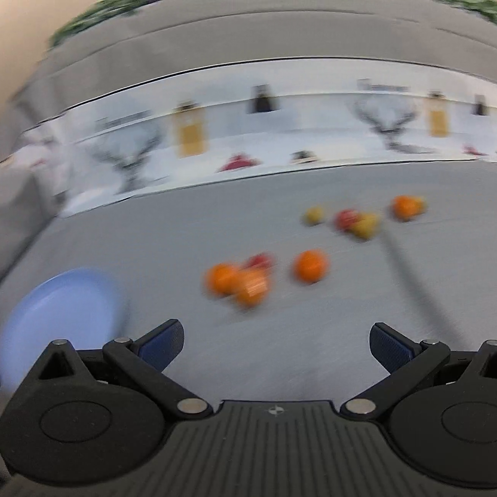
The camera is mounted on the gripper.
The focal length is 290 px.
> Estimate the camera's range to the plate. Give it in millimeters. Reply in plain English.
Seen from the camera, the plate lies at a depth of 293 millimetres.
> Checking: how far is the thin grey rod from my camera right now? Give it in millimeters. Reply in plain English.
The z-distance from the camera to the thin grey rod is 328 millimetres.
> I'd like to know the width of one of the oranges. Give it in millimeters. Reply in plain English.
The real-world width of one of the oranges is close to 45 millimetres.
